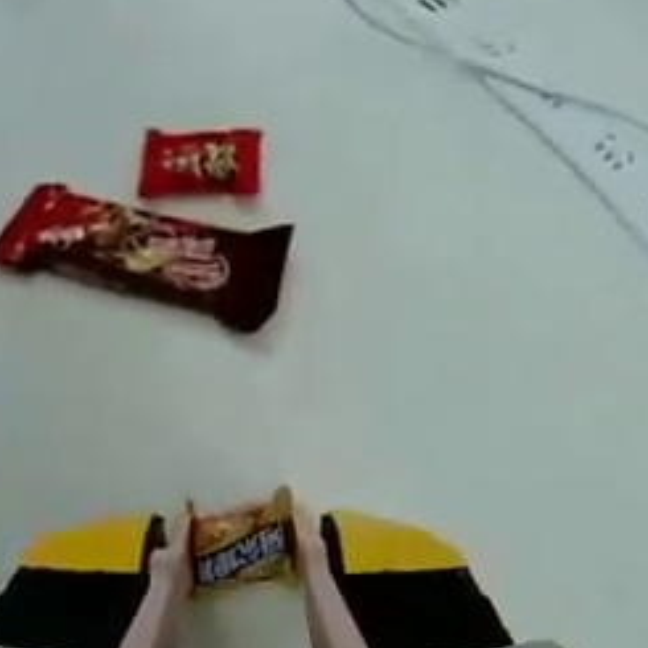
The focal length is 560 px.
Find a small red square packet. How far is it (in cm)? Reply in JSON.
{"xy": [199, 162], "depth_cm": 19.3}
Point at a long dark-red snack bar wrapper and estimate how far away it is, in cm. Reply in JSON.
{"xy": [146, 255], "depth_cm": 16.9}
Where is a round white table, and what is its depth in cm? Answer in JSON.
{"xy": [501, 395], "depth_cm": 15.9}
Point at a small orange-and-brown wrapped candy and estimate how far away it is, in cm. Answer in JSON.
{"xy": [242, 543], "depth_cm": 12.0}
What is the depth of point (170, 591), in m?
0.078
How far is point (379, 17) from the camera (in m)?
0.266
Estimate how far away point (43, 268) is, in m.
0.180
